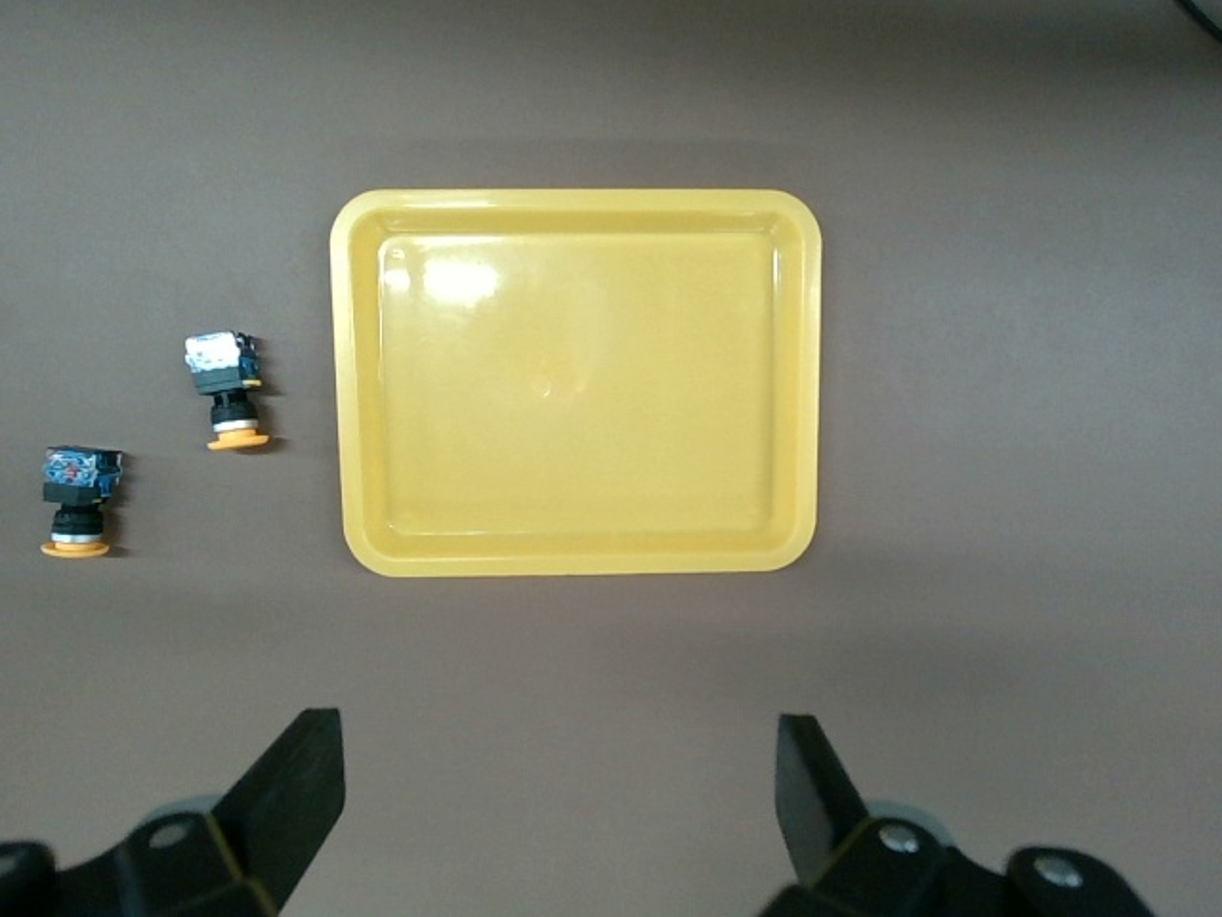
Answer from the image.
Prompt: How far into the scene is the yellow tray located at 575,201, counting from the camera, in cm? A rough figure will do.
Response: 50 cm

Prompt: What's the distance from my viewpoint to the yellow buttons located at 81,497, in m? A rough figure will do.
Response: 0.51 m

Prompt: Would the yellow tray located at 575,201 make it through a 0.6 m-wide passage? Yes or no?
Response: yes

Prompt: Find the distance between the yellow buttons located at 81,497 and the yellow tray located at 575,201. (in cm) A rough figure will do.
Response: 40 cm

